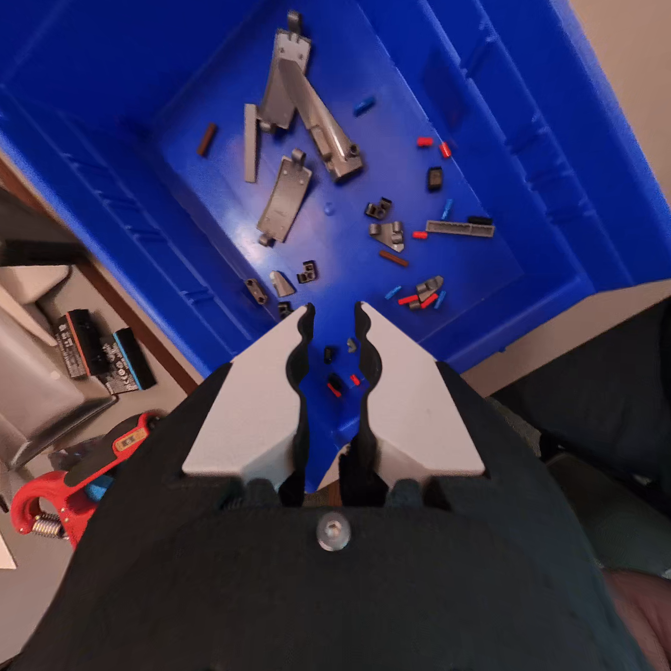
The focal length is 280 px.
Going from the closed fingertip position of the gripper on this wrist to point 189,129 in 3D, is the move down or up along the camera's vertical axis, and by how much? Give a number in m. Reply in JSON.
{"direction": "up", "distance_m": 0.139}

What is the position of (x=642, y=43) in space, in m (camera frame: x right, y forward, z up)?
(0.197, 0.181, 0.188)

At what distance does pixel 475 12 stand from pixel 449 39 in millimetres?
21

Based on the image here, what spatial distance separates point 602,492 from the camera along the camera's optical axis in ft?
1.07

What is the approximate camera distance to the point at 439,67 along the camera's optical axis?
0.16 metres

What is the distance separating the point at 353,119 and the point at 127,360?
0.865 ft

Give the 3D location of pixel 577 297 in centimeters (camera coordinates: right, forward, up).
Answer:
(15.0, 17.4, 2.3)

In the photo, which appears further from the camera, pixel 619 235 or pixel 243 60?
pixel 243 60

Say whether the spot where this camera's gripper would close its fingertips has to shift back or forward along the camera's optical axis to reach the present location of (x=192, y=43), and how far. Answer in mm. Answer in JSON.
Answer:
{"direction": "forward", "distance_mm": 33}

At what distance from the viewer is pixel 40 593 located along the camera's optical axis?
1.177ft

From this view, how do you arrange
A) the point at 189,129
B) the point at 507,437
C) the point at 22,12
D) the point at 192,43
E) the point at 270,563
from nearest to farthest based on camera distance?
the point at 270,563, the point at 507,437, the point at 22,12, the point at 192,43, the point at 189,129

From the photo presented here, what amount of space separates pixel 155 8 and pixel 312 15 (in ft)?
0.32

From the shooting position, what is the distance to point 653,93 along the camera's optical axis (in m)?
0.19

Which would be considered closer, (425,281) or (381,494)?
(381,494)

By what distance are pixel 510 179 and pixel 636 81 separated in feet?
0.39

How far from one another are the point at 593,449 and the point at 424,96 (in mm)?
438

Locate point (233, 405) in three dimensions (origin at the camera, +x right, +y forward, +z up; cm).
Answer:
(-2.8, 7.8, -1.9)

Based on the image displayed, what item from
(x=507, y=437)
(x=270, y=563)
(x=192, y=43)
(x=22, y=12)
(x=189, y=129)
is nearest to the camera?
(x=270, y=563)

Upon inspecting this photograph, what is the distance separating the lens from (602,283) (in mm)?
162

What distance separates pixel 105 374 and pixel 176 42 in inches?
10.06

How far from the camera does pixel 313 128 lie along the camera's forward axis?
0.20 m

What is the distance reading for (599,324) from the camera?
0.23 meters

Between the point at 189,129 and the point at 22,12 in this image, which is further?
the point at 189,129

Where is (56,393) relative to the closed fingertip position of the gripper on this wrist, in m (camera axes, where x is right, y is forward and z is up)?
(-0.252, 0.102, -0.068)

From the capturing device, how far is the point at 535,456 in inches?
2.56

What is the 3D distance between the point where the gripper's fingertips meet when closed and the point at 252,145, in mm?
148

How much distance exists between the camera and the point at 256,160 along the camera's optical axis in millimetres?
214
